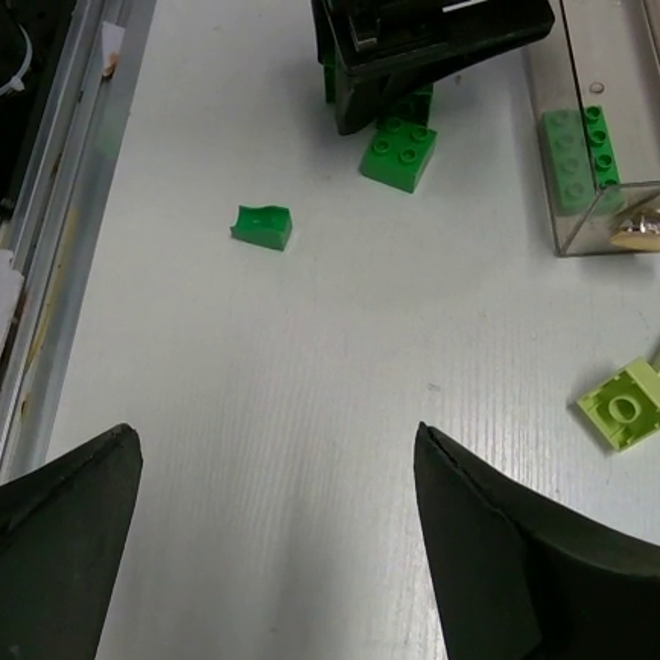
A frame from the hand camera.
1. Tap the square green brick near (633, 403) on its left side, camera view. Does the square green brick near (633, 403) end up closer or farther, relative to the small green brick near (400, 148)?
farther
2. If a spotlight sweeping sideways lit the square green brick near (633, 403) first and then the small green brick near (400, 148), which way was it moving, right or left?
left
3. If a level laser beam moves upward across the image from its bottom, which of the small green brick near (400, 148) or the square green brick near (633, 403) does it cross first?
the square green brick
